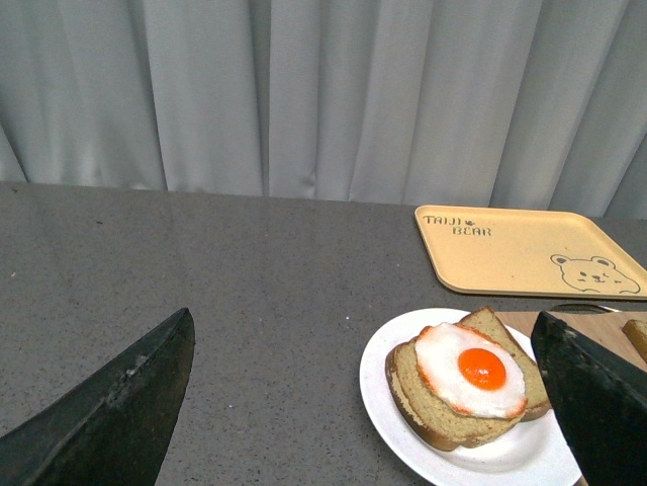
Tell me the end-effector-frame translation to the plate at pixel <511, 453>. Move 0.148 meters to the right, 0.250 meters down and 0.127 meters forward.
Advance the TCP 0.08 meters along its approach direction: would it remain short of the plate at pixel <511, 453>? Yes
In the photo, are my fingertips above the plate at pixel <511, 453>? Yes.
